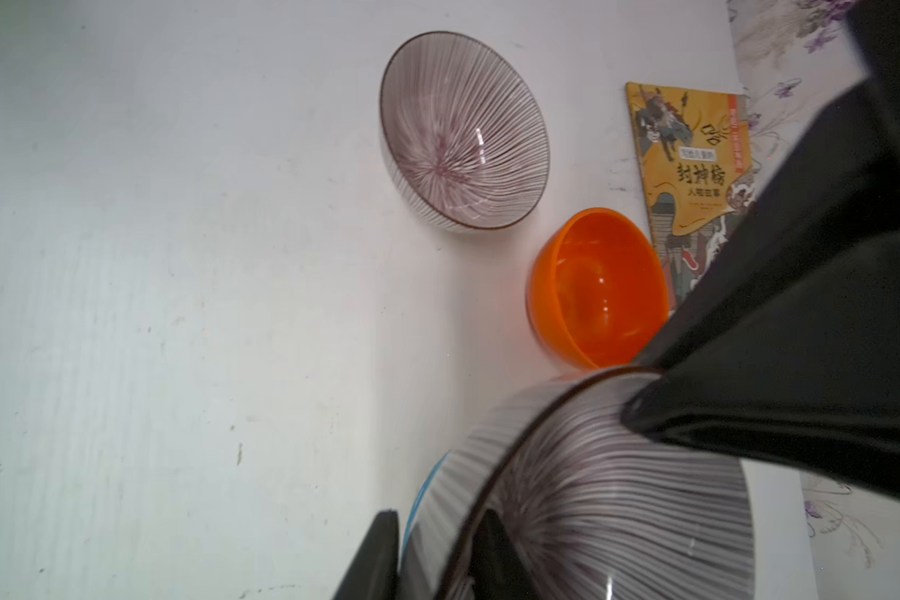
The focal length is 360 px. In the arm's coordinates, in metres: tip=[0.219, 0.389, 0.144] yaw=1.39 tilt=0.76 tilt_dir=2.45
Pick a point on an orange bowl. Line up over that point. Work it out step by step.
Orange bowl: pixel (597, 293)
Where the gripper would land: (338, 454)
Gap right in the picture ≈ 0.197 m
Gap up in the picture ≈ 0.108 m
Picture right, in the arm's axes = (cos(yaw), sin(yaw)) = (cos(1.39), sin(1.39)) = (0.180, 0.984)
Picture up, in the arm's axes = (-sin(yaw), cos(yaw)) = (-0.984, 0.180)
Move = gap right × picture right + gap up × picture up = 0.197 × (0.180, 0.984) + 0.108 × (-0.984, 0.180) = (-0.071, 0.213) m
New position = tip + move = (0.219, 0.389) + (-0.071, 0.213) = (0.148, 0.602) m
Length of the move = √((-0.071)² + 0.213²) = 0.225 m
Lined up before moving (within 0.02 m)? 0.225 ≥ 0.02, so no
